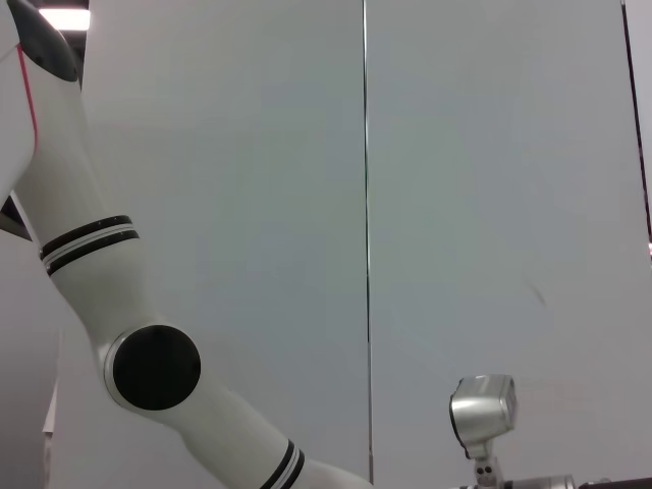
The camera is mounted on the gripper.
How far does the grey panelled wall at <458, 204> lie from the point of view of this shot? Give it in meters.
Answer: 0.897 m.
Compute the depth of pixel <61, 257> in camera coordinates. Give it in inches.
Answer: 17.9 in.
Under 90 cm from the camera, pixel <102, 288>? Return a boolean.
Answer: True
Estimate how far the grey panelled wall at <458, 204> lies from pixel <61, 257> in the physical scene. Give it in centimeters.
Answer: 58.9 cm.
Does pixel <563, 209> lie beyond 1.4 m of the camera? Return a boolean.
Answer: False
